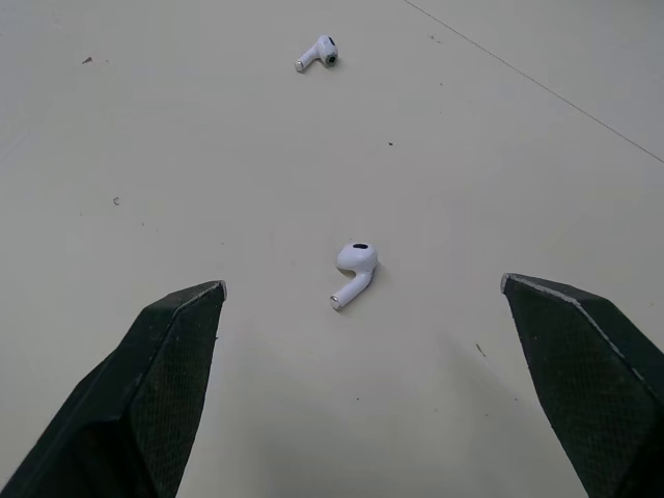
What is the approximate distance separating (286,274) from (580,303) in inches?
4.72

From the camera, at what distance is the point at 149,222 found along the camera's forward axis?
17.9 cm

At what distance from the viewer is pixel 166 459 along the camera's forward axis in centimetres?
6.7

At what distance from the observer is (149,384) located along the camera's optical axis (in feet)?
0.205

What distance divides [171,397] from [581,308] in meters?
0.075

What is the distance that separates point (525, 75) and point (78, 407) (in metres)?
0.319

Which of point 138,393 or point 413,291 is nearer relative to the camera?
point 138,393

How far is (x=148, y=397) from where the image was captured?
6.2cm

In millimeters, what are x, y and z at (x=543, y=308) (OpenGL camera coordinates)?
(44, -12, -85)

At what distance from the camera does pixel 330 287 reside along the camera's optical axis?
0.571 ft

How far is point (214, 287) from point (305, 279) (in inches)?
3.10

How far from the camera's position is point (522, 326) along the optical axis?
3.74 inches

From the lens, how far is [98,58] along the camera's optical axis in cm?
23.2

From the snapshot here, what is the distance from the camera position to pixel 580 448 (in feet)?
0.237

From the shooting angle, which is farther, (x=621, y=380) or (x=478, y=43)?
(x=478, y=43)

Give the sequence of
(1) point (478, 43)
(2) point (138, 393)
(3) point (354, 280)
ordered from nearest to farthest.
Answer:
(2) point (138, 393)
(3) point (354, 280)
(1) point (478, 43)

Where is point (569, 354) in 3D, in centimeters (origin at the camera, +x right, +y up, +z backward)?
(4.4, -2.0, -7.6)

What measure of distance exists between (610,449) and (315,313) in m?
0.114

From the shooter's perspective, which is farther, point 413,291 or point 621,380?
point 413,291

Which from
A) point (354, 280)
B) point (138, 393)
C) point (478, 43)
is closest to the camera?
point (138, 393)

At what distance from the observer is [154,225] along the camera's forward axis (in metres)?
0.178

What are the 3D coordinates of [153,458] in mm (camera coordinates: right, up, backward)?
(-28, -32, -63)
